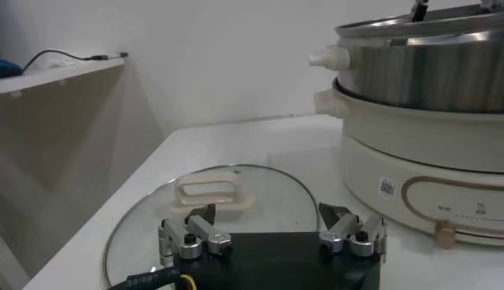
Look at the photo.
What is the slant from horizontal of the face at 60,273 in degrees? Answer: About 0°.
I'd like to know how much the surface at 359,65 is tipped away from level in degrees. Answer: About 87°.
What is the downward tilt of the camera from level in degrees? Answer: About 24°.
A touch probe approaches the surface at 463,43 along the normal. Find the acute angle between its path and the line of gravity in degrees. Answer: About 88°.
